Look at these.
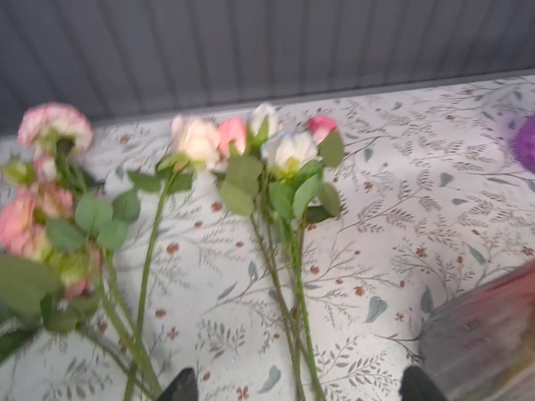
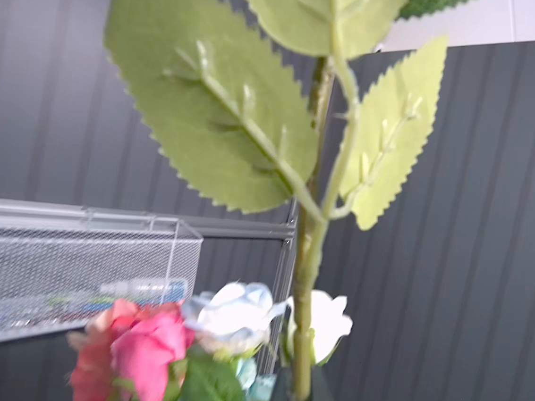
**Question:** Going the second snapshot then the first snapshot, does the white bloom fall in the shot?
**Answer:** No

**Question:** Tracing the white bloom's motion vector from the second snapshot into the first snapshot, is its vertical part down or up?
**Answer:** Up

